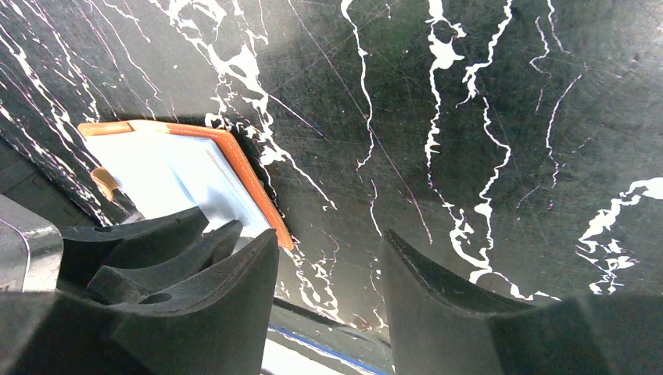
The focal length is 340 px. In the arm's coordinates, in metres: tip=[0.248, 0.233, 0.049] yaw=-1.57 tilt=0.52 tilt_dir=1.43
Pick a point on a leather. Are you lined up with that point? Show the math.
Leather: pixel (98, 129)
Going straight down, the gripper lands at: (361, 185)
Offset right in the image ≈ -0.209 m
Offset up in the image ≈ -0.029 m (measured parallel to the ground, though from here the point appears above the landing spot)
Image right, in the arm's axes = (cos(yaw), sin(yaw)) = (cos(-1.57), sin(-1.57)) = (0.001, -1.000)
Image up, in the arm's axes = (-sin(yaw), cos(yaw)) = (1.000, 0.001)
Move = offset right × image right + offset up × image up = -0.209 × (0.001, -1.000) + (-0.029) × (1.000, 0.001) = (-0.029, 0.209) m
Target = tip + move = (0.248, 0.233) + (-0.029, 0.209) = (0.219, 0.442) m
Length of the move = √((-0.029)² + 0.209²) = 0.211 m
Lined up (within 0.02 m)? 0.211 ≥ 0.02, so no
